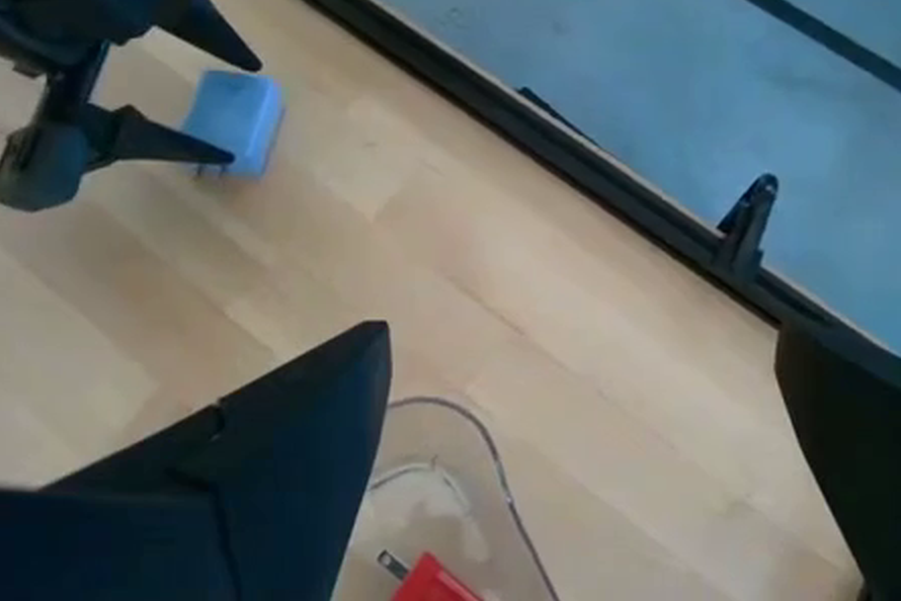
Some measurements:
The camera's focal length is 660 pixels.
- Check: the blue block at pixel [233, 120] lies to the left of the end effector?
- Yep.
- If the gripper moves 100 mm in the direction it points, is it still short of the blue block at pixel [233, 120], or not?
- Yep.
